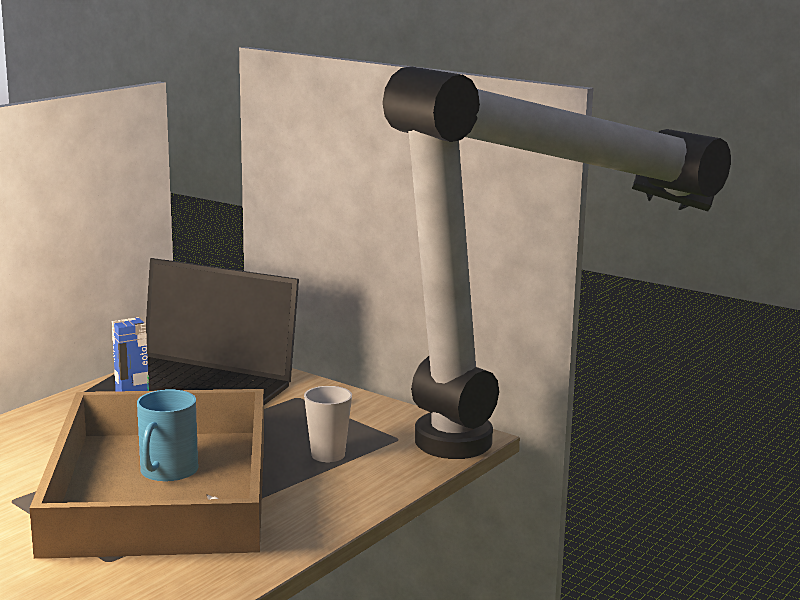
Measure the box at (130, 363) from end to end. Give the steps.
Real size ~ 12.0 cm
Edges: (128, 319), (132, 390)
Apparent size = sqrt((132 - 128)**2 + (390 - 319)**2) = 71 px
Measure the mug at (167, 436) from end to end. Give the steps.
Real size ~ 14.1 cm
Edges: (166, 390), (169, 480)
Apparent size = sqrt((169 - 166)**2 + (480 - 390)**2) = 90 px
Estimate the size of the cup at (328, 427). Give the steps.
Real size ~ 11.9 cm
Edges: (328, 386), (328, 461)
Apparent size = 461 - 386 = 75 px
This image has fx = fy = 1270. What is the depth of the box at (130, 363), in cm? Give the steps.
Depth = focal length * real size / apparent size = 1270 * 12.0 / 71 = 214.6 cm
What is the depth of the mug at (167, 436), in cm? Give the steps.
Depth = focal length * real size / apparent size = 1270 * 14.1 / 90 = 199.0 cm
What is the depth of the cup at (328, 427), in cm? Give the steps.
Depth = focal length * real size / apparent size = 1270 * 11.9 / 75 = 201.5 cm
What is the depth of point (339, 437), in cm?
197.9
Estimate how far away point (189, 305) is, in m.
2.34
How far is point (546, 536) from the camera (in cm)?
229.2
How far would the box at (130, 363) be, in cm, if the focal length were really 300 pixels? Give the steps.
Depth = focal length * real size / apparent size = 300 * 12.0 / 71 = 50.7 cm
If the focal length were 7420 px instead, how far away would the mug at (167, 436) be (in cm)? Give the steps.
Depth = focal length * real size / apparent size = 7420 * 14.1 / 90 = 1162.5 cm
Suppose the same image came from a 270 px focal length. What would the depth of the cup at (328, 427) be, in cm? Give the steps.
Depth = focal length * real size / apparent size = 270 * 11.9 / 75 = 42.8 cm
